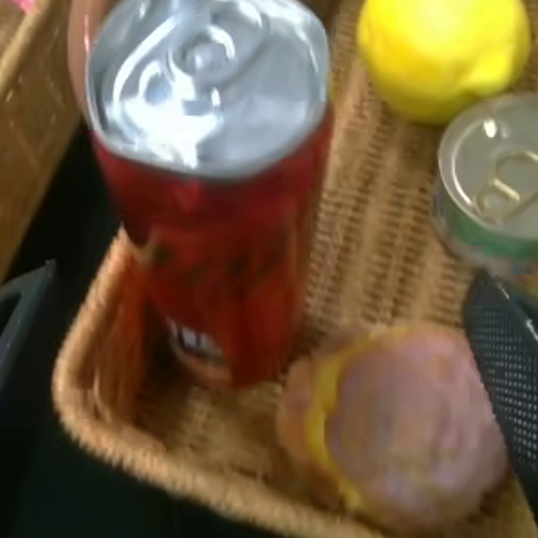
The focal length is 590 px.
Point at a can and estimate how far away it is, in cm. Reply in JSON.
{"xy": [210, 109], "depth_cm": 11.5}
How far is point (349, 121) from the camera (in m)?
0.291
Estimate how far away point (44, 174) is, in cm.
29.4
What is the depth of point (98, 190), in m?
0.299
